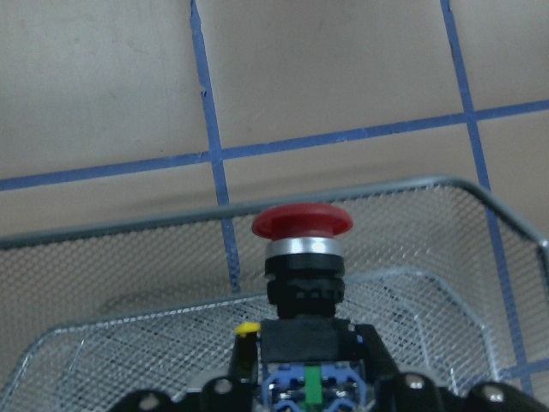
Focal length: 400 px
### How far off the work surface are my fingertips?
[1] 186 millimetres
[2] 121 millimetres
1

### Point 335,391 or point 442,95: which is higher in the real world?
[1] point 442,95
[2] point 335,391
2

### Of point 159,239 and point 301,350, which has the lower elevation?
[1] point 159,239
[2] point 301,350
1

